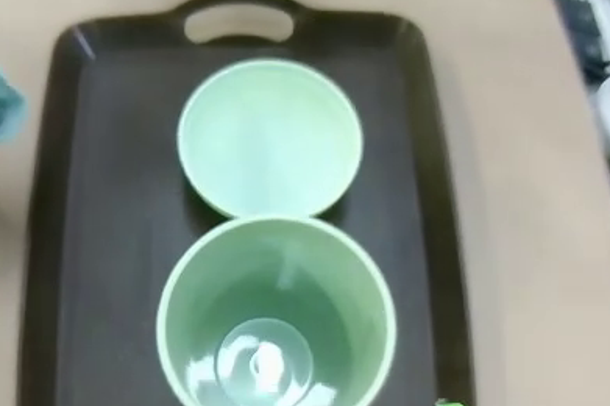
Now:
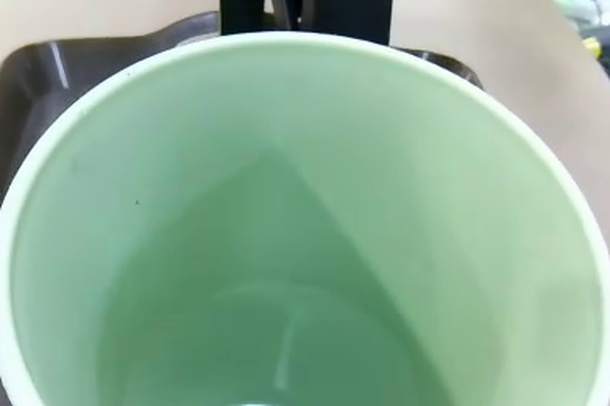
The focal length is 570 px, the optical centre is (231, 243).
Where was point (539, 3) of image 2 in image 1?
out of view
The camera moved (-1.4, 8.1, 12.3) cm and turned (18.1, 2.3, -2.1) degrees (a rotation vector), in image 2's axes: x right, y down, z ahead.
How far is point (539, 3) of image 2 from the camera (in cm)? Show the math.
Same point in image 1: out of view, so can't triangulate
Estimated depth ≈ 44.3 cm
